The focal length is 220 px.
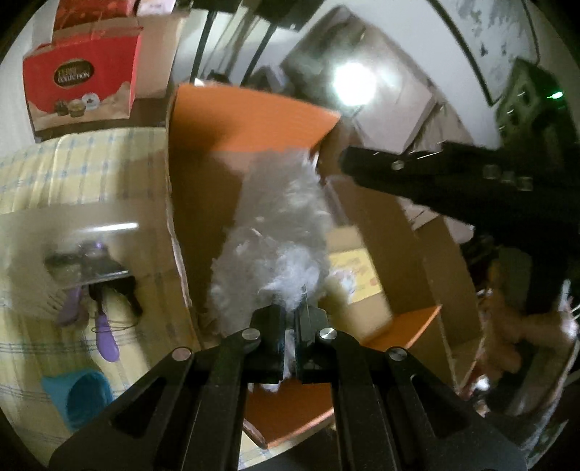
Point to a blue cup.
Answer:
[83, 398]

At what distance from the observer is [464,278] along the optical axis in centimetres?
38.6

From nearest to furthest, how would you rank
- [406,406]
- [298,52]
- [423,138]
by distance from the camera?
1. [406,406]
2. [298,52]
3. [423,138]

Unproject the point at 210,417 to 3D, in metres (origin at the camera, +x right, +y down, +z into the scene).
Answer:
(-0.019, 0.044, 0.038)

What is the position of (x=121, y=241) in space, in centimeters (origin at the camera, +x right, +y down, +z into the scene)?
(-15.5, 0.6, 16.7)

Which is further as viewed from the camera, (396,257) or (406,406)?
(396,257)

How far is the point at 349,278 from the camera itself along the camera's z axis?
19.6 centimetres

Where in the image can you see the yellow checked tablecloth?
(90, 163)

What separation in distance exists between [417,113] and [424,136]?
0.210m

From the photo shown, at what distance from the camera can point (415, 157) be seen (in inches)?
3.79

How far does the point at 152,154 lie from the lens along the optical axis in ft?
0.716

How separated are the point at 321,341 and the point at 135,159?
0.857ft

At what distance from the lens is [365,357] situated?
0.066 m

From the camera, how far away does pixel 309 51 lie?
711 mm

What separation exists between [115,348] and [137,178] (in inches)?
6.77

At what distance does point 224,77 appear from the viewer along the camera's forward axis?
2.244 ft

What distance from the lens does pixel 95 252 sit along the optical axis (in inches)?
5.69

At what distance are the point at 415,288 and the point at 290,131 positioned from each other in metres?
0.260

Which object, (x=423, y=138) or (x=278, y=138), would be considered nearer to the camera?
(x=278, y=138)
